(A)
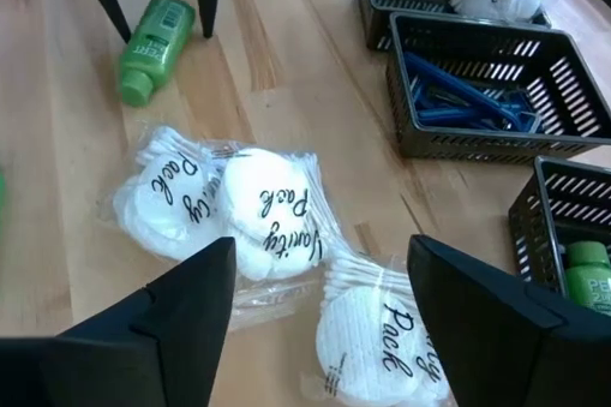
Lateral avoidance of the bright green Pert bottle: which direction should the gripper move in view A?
left
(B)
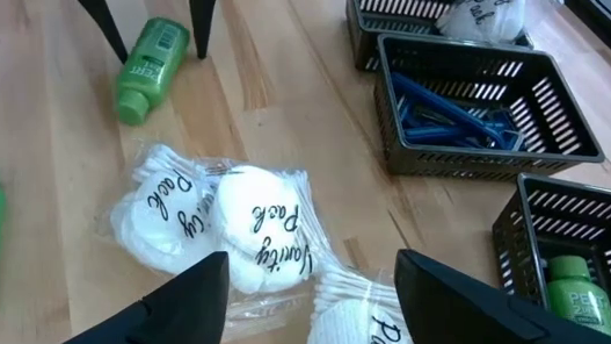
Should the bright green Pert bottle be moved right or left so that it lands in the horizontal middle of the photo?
left
